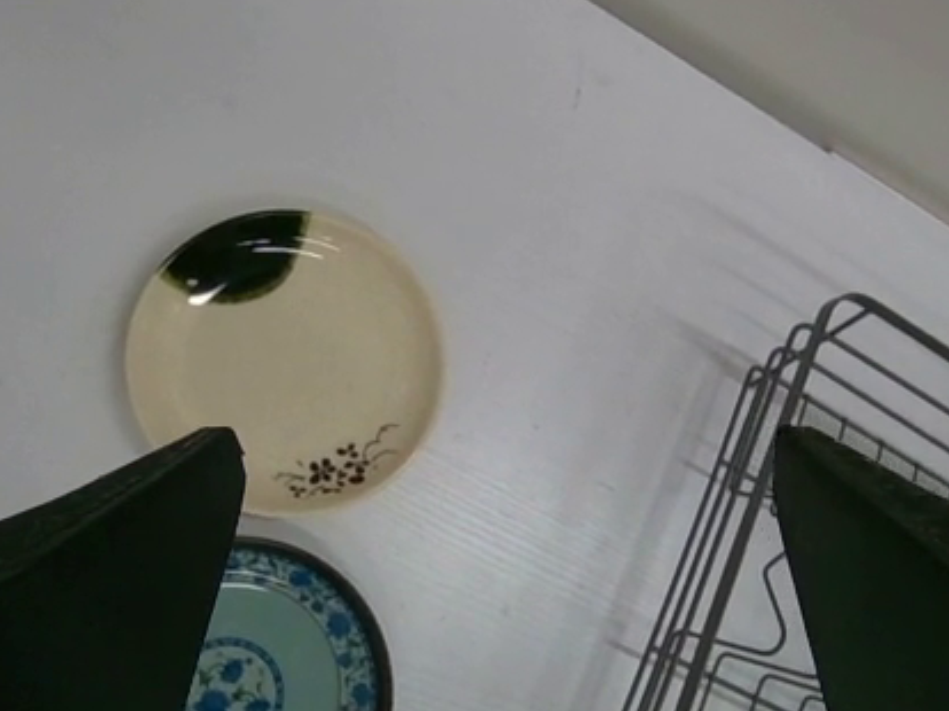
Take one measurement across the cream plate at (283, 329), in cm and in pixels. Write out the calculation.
Physical size ≈ 15.0 cm
Edges: (161, 266), (415, 446)
Size in pixels = √((415 - 161)² + (446 - 266)²) = 311 px
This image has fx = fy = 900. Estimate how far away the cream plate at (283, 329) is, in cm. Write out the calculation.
Distance from the camera = focal length × physical size / size in pixels = 900 × 15.0 / 311 = 43.4 cm
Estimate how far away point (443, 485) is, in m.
0.465
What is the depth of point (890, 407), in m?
0.581
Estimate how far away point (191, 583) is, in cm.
12.6
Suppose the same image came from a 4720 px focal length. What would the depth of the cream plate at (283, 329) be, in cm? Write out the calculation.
Distance from the camera = focal length × physical size / size in pixels = 4720 × 15.0 / 311 = 227.7 cm
